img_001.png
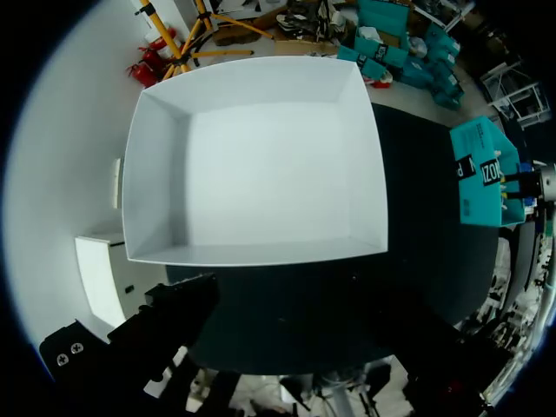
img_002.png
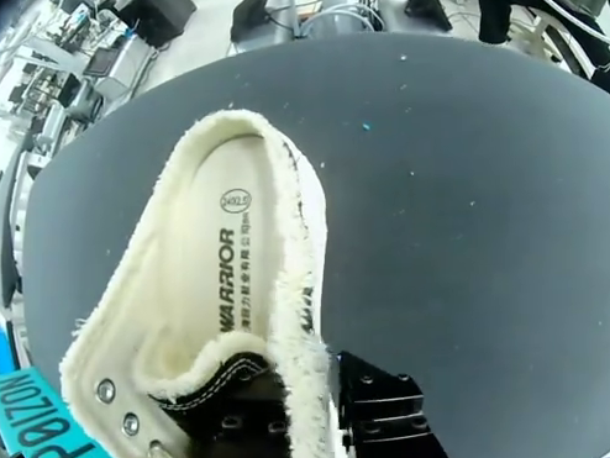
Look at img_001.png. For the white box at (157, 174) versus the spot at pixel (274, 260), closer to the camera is the spot at pixel (274, 260).
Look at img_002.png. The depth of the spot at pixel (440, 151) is 13.1 cm.
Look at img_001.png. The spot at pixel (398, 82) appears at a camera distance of 111.6 cm.
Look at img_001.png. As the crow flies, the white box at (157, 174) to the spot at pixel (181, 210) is 9.2 cm.
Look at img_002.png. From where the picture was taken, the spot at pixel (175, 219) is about 12.1 cm away.
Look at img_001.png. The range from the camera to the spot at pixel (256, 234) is 34.5 cm.
